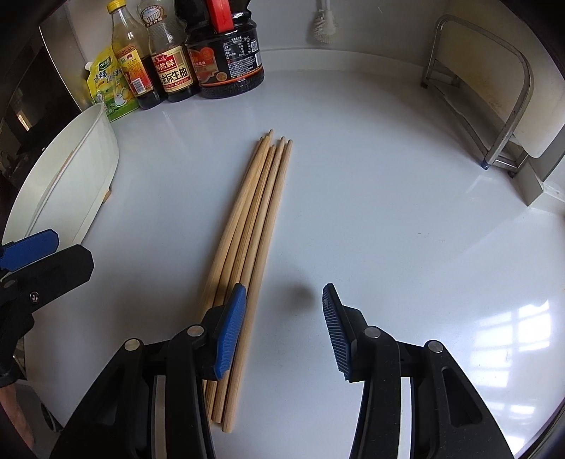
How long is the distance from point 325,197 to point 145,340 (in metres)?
0.18

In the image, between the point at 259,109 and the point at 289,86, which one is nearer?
the point at 259,109

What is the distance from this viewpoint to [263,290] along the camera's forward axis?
0.14m

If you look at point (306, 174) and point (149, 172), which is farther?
point (149, 172)

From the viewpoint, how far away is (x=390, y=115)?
0.21 metres

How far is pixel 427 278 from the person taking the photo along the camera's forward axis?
0.13 m

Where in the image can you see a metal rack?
(494, 116)

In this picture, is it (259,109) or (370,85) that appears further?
(370,85)

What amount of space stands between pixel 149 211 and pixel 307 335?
17.1 centimetres

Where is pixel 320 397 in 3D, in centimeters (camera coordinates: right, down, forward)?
(2.2, 9.4, 10.4)

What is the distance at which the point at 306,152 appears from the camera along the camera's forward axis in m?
0.19

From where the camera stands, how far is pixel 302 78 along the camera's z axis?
263 mm

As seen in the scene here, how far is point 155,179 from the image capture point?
0.19 m

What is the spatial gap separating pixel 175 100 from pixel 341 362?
395 millimetres

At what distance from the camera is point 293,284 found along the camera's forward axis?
0.449ft

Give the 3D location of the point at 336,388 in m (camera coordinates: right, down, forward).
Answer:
(0.032, 0.089, 0.106)

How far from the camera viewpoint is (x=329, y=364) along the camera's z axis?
113 mm

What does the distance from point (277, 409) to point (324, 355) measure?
0.05m
